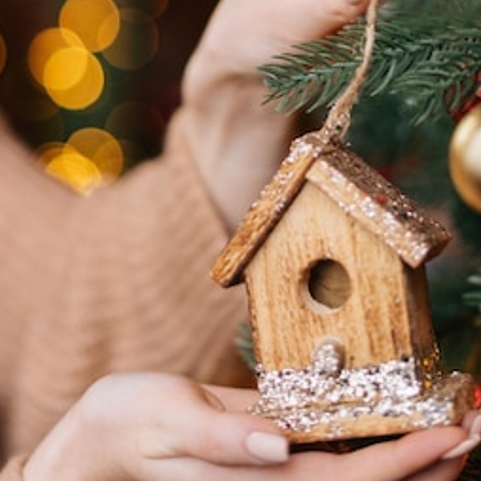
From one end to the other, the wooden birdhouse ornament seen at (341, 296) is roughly 16.0 cm.
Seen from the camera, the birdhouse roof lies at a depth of 83.0 cm.
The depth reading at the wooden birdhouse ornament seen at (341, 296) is 85.9 cm.
